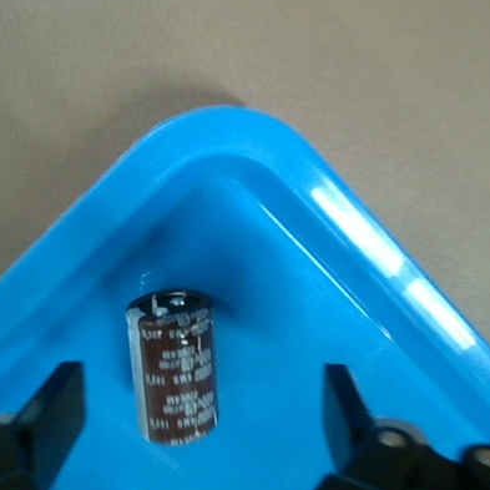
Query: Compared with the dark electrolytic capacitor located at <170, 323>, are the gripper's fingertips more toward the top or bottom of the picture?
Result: bottom
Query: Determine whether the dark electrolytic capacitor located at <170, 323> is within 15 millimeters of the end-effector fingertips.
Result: no
